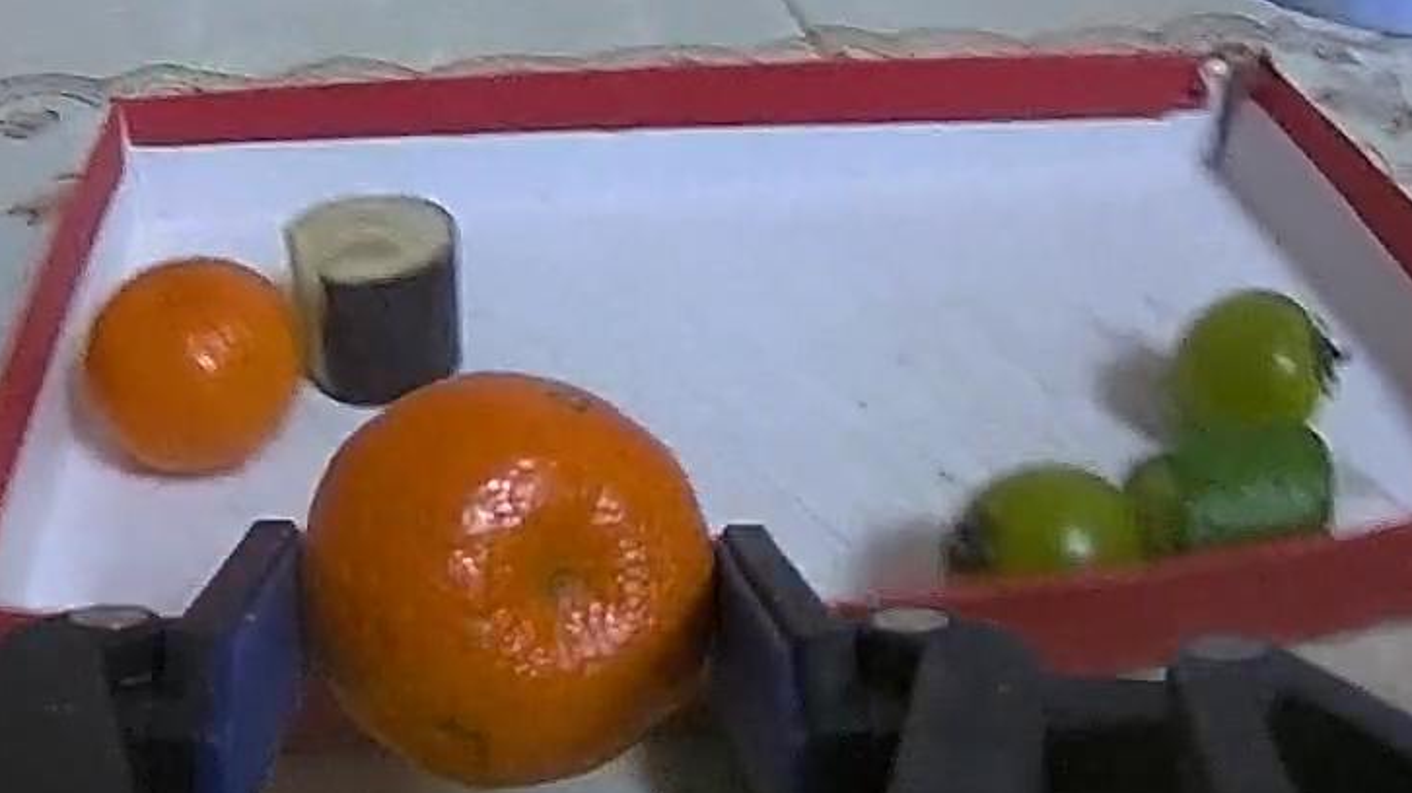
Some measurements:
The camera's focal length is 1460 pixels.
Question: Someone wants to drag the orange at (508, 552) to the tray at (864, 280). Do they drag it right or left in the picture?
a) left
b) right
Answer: b) right

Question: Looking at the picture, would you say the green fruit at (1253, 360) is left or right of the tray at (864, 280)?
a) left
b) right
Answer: b) right

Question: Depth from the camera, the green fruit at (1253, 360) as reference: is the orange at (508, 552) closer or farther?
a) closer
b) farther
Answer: a) closer

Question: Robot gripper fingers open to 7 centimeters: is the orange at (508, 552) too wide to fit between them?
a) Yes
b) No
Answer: b) No

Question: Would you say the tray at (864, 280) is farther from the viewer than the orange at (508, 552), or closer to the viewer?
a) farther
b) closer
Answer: a) farther

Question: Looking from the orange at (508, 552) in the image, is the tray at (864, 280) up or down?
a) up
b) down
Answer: a) up

